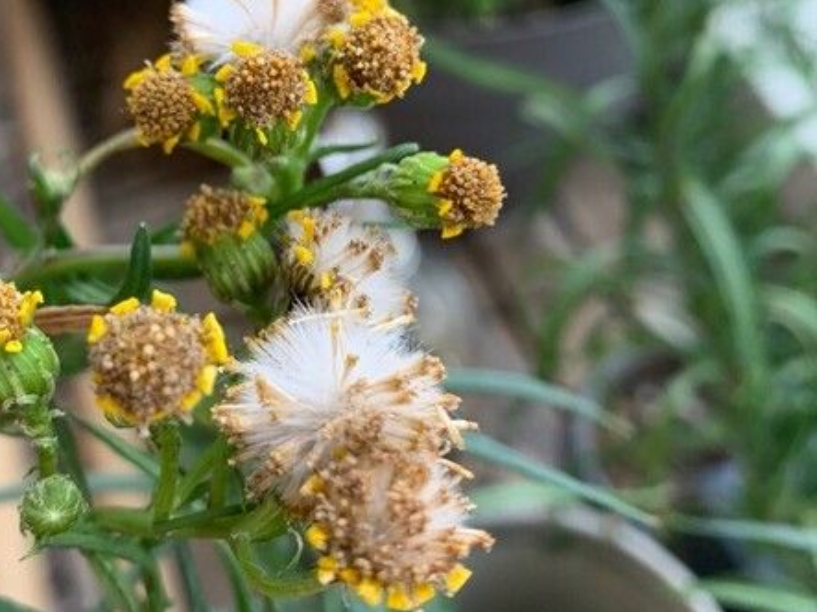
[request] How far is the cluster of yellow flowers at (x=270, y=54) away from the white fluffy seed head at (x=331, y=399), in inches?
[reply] ~1.8 in
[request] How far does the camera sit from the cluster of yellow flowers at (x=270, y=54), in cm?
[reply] ~26.3 cm
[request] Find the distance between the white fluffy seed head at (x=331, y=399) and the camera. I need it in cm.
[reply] ~24.6 cm
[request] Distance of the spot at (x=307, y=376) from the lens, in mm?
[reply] ~246 mm
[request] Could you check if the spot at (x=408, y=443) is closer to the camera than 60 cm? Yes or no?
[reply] yes
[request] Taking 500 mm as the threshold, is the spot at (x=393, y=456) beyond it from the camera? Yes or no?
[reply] no
